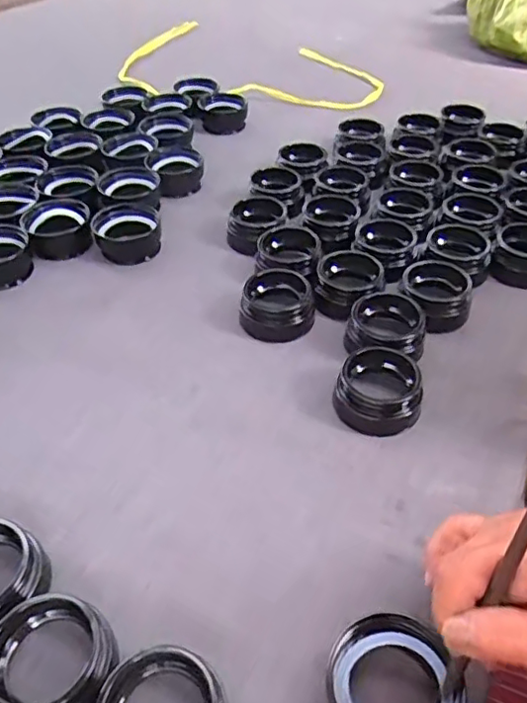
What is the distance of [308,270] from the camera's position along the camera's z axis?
574mm

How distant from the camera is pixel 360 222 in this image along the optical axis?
62.2 centimetres

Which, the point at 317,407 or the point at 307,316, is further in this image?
the point at 307,316

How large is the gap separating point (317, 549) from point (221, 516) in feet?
0.22

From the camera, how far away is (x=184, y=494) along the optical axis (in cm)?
39.8

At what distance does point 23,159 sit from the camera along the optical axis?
0.71 metres

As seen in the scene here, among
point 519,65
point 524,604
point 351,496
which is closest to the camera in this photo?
point 524,604

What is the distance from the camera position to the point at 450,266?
558mm

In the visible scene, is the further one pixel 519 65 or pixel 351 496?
pixel 519 65

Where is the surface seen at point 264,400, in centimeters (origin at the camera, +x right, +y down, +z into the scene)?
(0.1, 4.0, 46.3)

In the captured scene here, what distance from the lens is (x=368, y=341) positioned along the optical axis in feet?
1.59

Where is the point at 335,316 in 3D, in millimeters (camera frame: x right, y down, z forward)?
(68, -32, 541)

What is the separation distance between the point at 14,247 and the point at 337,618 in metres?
0.47

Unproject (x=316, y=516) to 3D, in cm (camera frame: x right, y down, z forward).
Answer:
(3.6, 11.2, 38.8)

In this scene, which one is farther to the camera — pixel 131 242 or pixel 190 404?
pixel 131 242

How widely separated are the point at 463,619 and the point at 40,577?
0.25 metres

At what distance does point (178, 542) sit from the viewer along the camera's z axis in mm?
371

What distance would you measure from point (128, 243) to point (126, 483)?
290 mm

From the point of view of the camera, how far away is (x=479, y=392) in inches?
18.74

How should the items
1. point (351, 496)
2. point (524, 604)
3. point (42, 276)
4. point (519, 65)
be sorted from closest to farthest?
point (524, 604) < point (351, 496) < point (42, 276) < point (519, 65)

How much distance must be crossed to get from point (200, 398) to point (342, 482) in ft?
0.44

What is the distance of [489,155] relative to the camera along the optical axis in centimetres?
72.3

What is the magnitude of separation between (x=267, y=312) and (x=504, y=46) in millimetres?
843
